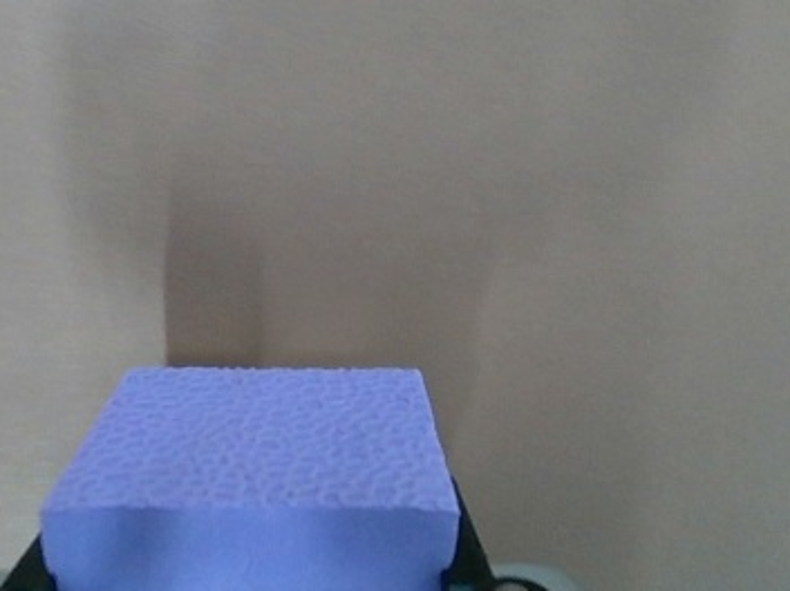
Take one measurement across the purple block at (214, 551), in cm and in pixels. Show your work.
True size ≈ 5.7 cm
Edges: (45, 551), (453, 551)
Size in the image = 453 − 45 = 408 px
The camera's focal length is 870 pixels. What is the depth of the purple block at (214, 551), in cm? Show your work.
Distance from the camera = focal length × true size / size in the image = 870 × 5.7 / 408 = 12.2 cm
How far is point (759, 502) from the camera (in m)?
0.217
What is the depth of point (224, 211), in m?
0.194
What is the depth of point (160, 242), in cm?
19.4
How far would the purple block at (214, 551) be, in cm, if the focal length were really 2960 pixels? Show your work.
Distance from the camera = focal length × true size / size in the image = 2960 × 5.7 / 408 = 41.4 cm
